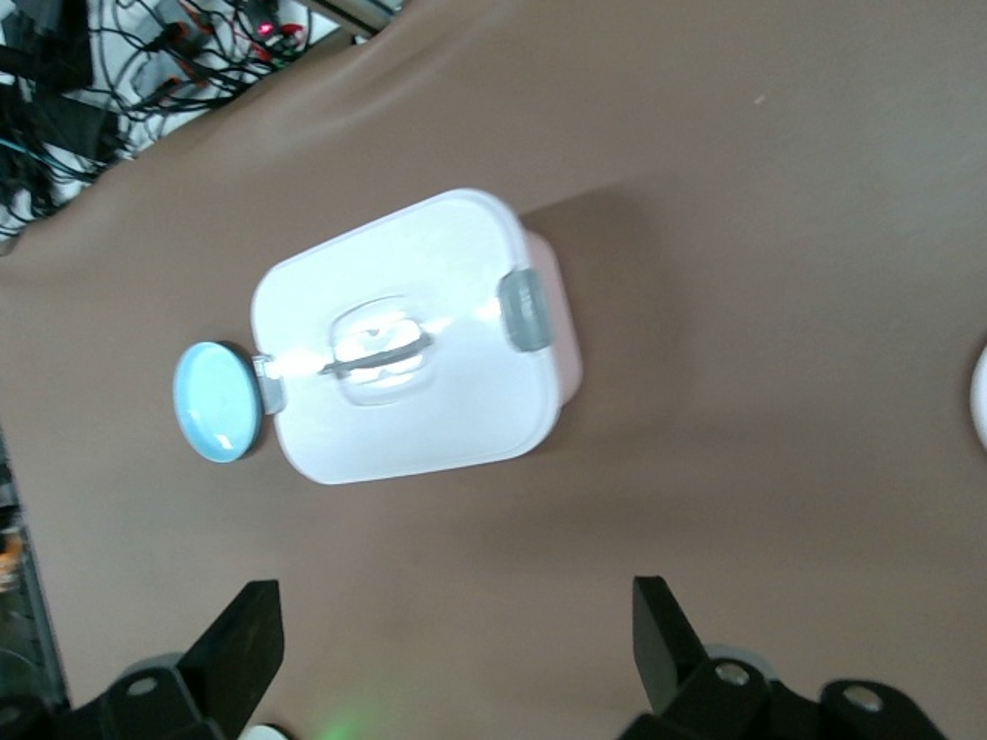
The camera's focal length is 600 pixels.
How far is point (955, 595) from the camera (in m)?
0.50
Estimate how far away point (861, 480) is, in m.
0.53
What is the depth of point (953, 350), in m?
0.48
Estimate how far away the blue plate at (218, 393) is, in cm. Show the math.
Actual size ~ 18.1 cm
Opposite edges: (217, 344), (217, 461)
Apparent size = 461 - 344 = 117 px
Distance from the camera = focal length * actual size / apparent size = 600 * 18.1 / 117 = 92.8 cm
